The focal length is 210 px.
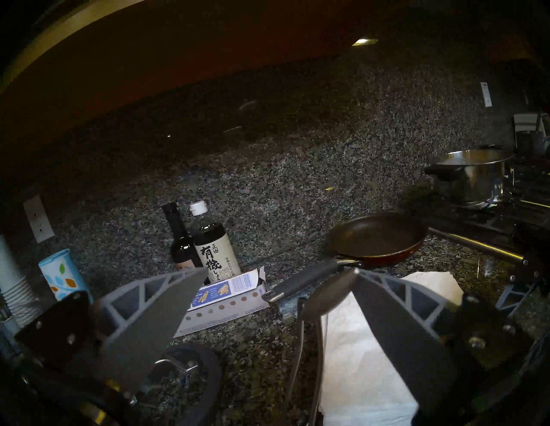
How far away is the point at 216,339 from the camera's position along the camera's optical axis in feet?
1.060

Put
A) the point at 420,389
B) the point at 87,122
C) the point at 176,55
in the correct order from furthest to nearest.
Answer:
the point at 87,122 → the point at 176,55 → the point at 420,389

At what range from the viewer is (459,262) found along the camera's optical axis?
0.315 metres

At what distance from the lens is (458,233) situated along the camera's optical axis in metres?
0.378

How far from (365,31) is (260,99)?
278 millimetres

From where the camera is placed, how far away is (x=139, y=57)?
0.875 ft

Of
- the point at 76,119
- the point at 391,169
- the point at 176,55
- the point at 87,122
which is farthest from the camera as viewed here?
the point at 391,169

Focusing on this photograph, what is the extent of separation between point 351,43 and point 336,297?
0.578 meters

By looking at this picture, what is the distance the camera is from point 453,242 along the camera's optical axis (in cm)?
37.3

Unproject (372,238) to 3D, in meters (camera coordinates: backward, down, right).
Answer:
(-0.460, 0.055, 0.222)

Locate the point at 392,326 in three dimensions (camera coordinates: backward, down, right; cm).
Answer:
(-7.0, 4.1, 4.3)

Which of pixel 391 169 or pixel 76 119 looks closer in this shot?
pixel 76 119

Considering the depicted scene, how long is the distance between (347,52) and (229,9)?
1.280ft

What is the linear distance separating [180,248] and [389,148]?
61.4cm

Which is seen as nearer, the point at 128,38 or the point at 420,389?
the point at 420,389

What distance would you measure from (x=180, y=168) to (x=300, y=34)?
37.1cm

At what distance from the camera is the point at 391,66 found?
0.533m

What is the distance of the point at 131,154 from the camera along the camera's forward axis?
1.393ft

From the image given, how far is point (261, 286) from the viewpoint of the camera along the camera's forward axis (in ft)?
1.166

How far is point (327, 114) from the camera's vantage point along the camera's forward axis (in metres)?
0.517

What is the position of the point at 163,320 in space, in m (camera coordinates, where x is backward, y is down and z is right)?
(-0.074, 0.041, -0.042)

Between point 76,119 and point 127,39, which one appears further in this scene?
point 76,119

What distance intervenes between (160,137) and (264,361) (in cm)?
46.9
